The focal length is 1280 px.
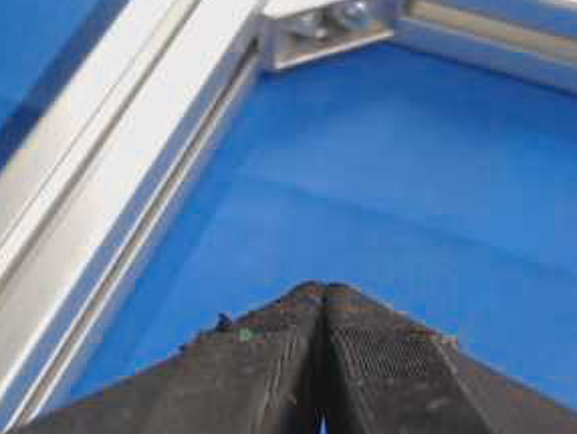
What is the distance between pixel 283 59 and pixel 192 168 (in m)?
0.05

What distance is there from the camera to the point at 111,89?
320 mm

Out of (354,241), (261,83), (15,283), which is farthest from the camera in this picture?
(261,83)

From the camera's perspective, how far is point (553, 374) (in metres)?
0.29

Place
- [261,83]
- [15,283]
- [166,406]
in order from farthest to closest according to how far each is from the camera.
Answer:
[261,83], [15,283], [166,406]

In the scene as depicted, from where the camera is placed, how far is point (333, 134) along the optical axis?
0.34 meters

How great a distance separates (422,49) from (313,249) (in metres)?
0.08

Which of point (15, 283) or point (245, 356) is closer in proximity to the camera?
point (245, 356)

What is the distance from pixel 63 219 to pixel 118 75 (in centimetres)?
4.7

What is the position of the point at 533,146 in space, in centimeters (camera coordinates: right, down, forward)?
(6.4, -1.9, 33.7)

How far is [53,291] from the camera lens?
0.27 metres

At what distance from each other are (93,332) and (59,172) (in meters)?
0.04

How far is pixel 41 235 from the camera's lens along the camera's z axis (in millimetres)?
291

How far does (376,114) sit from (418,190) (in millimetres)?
30

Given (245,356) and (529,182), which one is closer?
(245,356)

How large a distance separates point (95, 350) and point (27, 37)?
11.4 cm

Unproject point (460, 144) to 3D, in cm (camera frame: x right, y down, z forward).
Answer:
(4.5, -1.9, 33.7)

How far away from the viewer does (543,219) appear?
0.32 m

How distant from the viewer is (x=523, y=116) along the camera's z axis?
13.60 inches

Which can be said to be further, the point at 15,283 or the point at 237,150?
the point at 237,150

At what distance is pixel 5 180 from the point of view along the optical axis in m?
0.30

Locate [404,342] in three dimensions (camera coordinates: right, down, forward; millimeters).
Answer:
(11, 12, 120)

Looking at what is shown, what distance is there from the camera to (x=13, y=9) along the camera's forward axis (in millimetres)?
372
